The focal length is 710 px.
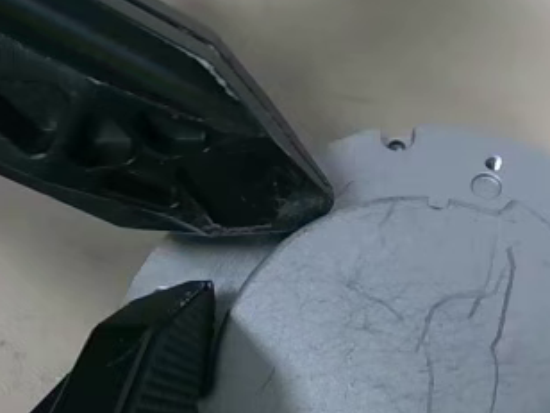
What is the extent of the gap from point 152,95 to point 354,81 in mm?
81

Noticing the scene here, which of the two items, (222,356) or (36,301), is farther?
(36,301)

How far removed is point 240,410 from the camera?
9.0cm

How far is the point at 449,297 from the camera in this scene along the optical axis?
0.305ft

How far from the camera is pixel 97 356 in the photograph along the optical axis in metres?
0.075

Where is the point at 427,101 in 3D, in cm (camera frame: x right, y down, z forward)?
(3.4, -2.3, 15.4)

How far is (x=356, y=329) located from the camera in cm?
9.2

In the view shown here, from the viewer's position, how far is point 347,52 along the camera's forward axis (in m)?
0.163

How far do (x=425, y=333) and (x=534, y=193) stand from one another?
31 millimetres

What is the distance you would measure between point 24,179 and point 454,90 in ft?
0.316

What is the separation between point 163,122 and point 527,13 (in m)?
0.111

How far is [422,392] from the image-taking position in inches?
3.42

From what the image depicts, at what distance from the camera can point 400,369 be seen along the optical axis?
0.291ft

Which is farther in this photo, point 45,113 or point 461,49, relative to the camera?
point 461,49

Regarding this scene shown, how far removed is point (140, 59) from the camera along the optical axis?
0.276ft

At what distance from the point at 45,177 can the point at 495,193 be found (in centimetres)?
6.4

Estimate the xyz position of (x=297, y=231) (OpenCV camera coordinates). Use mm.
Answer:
(4, 4, 102)

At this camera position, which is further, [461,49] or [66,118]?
[461,49]

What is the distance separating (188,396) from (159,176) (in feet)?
0.099

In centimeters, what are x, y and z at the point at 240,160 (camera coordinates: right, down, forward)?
(-0.4, -0.6, 9.5)

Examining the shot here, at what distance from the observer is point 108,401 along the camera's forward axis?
68 millimetres
